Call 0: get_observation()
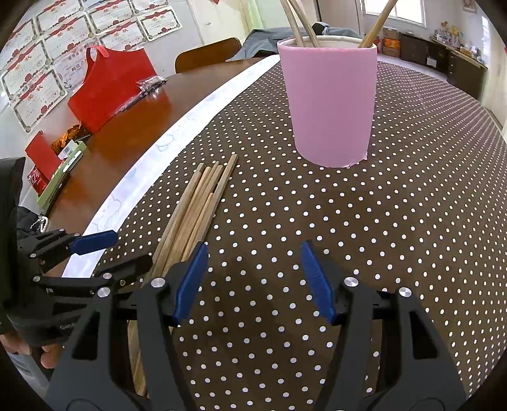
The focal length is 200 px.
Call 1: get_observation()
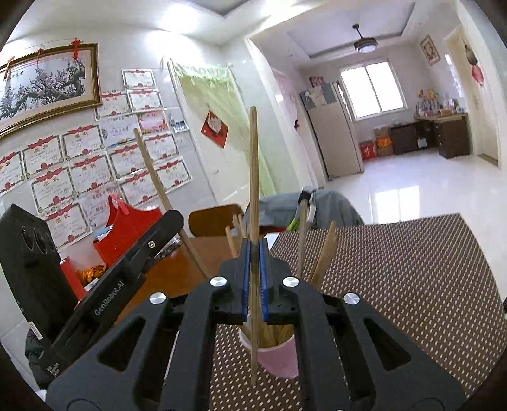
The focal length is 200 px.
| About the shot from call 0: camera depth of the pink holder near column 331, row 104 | 0.13 metres |
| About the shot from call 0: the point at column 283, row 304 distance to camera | 0.11 metres |
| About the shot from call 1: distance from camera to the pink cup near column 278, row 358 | 0.17 metres |
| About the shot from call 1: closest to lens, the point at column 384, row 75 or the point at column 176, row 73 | the point at column 176, row 73 |
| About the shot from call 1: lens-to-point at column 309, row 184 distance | 2.50 metres |
